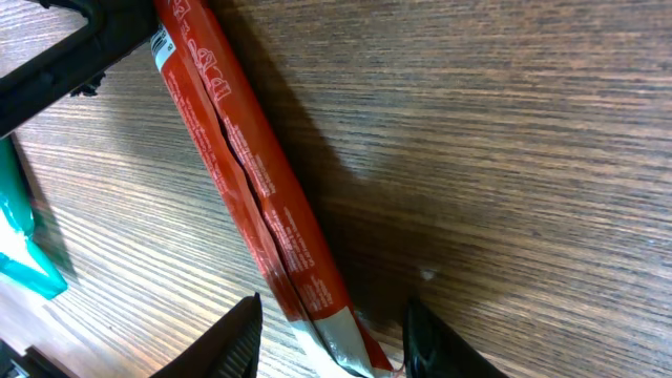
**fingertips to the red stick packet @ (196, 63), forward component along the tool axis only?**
about 1.9 centimeters

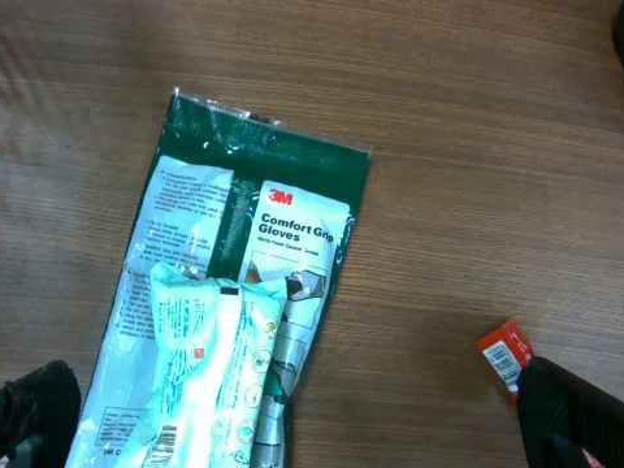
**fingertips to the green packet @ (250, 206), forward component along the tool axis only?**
about 18.1 centimeters

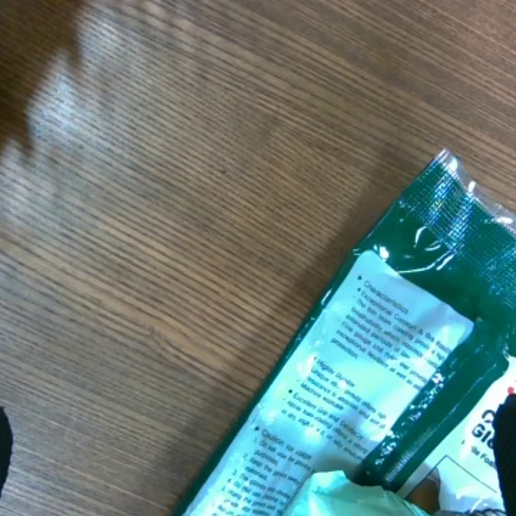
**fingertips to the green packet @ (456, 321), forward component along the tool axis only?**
about 7.8 centimeters

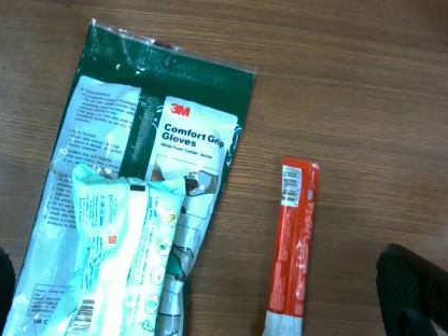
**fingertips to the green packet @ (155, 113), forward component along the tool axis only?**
about 18.3 centimeters

